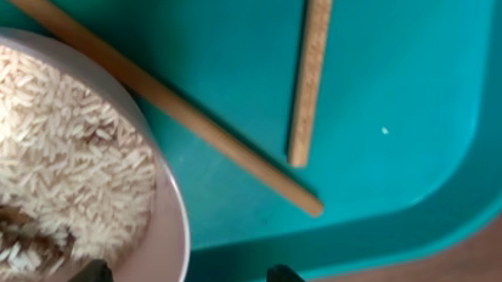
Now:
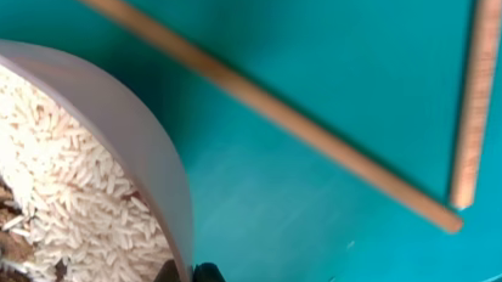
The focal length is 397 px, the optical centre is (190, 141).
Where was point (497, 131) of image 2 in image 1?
[412, 45]
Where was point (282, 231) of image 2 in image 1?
[209, 178]
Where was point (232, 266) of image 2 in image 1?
hidden
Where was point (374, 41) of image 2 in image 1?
out of view
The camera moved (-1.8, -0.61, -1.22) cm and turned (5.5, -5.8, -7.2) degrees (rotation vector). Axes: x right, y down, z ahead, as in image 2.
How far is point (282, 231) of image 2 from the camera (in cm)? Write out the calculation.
In image 1: (209, 178)
Lens distortion: small
Corrected for the turn = (209, 178) rotated by (-5.5, 5.8, 7.2) degrees = (243, 222)
Shift in x = 243 - 282 = -39 px
Pixels from centre = 243 - 190 = 53 px
Depth = (focal length * move right - pixels from centre * move ahead) / shift = (397 * (-1.8) - 53 * (-1.22)) / (-39) = (-714.6 - (-64.66)) / (-39) = -649.94 / (-39) = 16.7 cm
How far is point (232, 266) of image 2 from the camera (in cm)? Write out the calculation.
In image 1: hidden, so can't triangulate
Depth: about 17.3 cm
